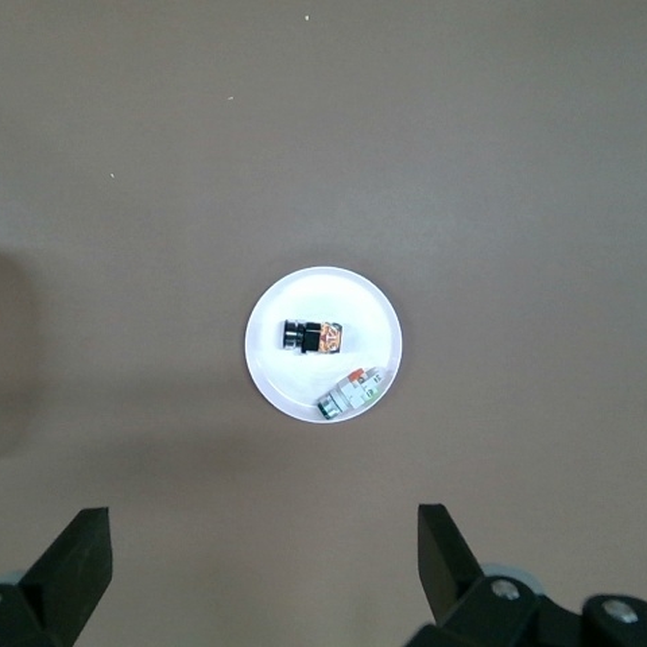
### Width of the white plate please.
18.7 cm.

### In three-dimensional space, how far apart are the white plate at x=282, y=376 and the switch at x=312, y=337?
6.5 cm.

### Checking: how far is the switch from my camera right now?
60.3 cm.

